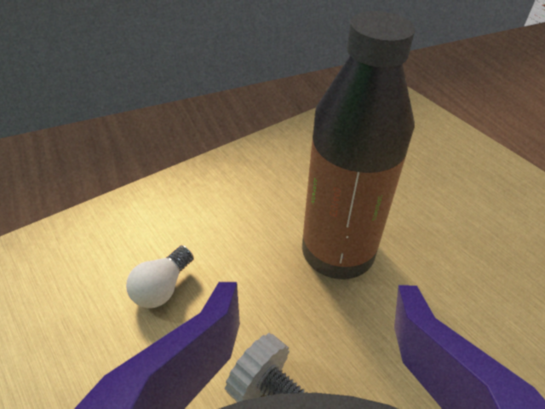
Operator: How distant is the surface at (243, 136) from the bolt at pixel (261, 371)?
[1] 24.0 cm
[2] 14.7 cm
Robot: 1
Operator: camera to the bulb at pixel (157, 278) distance pls
[1] 177.5 cm
[2] 95.2 cm
[3] 27.4 cm
[4] 51.0 cm
Robot: 3
Operator: What depth does the camera see the bolt at pixel (261, 371) at?
[1] 22.8 cm
[2] 2.4 cm
[3] 10.8 cm
[4] 5.1 cm
Robot: 1
